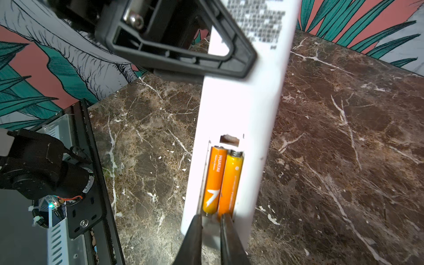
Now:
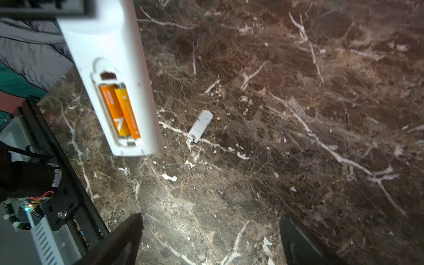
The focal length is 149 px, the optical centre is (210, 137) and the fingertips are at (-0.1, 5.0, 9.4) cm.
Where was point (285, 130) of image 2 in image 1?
[320, 207]
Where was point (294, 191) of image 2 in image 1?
out of view
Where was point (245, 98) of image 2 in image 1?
[282, 161]
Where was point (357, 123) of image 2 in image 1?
[396, 223]
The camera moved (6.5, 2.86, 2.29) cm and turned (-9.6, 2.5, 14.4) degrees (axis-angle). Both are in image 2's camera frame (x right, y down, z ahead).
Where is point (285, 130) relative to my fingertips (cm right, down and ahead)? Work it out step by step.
Match in image 1: (320, 207)
Lens distortion: small
With the camera's turn undone = (320, 207) rotated by (9.6, -2.5, -14.4) degrees = (315, 151)
Parallax in x = 315 - 285 = 30 px
Pixels from centre = 315 - 210 = 105 px
Depth = (focal length * move right - pixels from centre * move ahead) / parallax = (149 * 6.5 - 105 * 2.29) / 30 = (968.5 - 240.45) / 30 = 728.05 / 30 = 24.3 cm
Right of the camera: about 12.3 cm
Down from the camera: about -1.0 cm
From the fingertips = (right, down, depth) - fingertips = (12.3, -1.0, 24.3) - (-0.1, 5.0, 9.4) = (12.4, -6.0, 14.9) cm
Between the fingers? no
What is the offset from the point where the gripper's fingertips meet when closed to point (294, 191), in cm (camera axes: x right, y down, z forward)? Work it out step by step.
Match in image 1: out of view, so can't triangulate
Estimated depth: about 21.6 cm
Right of the camera: about 12.3 cm
Down from the camera: about 7.4 cm
From the fingertips = (right, down, depth) - fingertips = (12.3, 7.4, 21.6) - (-0.1, 5.0, 9.4) = (12.4, 2.4, 12.2) cm
Between the fingers? no
